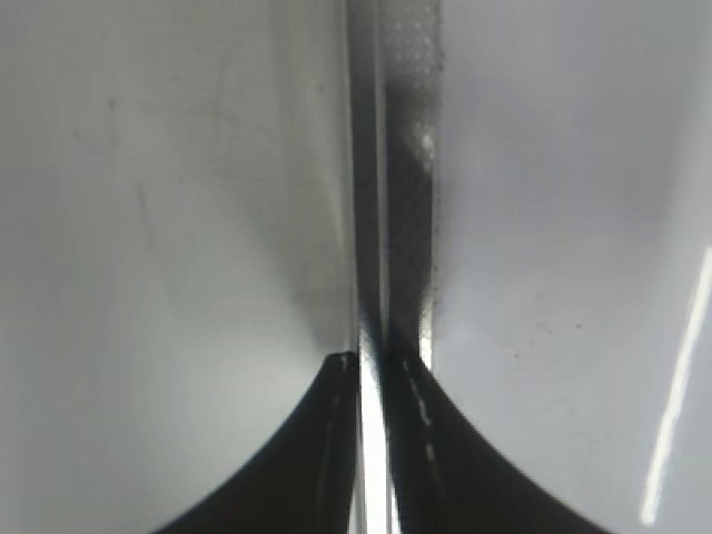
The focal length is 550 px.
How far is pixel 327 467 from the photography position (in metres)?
0.075

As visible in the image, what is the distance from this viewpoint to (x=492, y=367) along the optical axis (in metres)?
0.130

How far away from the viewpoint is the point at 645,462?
0.146 meters

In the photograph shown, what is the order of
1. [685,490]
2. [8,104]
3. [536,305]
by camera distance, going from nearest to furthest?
[8,104], [536,305], [685,490]

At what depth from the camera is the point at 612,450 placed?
14.3cm

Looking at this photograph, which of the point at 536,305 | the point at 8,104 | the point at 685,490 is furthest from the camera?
the point at 685,490

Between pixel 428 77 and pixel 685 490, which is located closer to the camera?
pixel 428 77

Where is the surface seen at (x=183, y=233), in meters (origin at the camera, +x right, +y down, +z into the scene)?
(-0.036, -0.003, 0.115)

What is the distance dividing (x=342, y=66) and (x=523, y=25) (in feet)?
0.113

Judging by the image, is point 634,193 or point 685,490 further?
point 685,490

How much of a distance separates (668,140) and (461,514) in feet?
0.291

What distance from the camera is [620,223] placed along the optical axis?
0.119 m

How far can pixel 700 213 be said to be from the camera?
0.119 metres

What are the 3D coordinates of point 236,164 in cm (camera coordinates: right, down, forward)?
(-2.4, -1.7, 11.0)

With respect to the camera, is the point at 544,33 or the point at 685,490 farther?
the point at 685,490

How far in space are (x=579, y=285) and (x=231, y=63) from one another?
87mm

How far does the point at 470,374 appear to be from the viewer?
5.13 inches

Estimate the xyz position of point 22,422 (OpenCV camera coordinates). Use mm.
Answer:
(-76, 40, 127)

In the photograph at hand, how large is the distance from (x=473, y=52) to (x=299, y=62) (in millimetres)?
33

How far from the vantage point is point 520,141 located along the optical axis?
0.111 meters

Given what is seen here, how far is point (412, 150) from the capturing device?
0.110 meters

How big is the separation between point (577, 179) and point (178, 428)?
0.352 ft
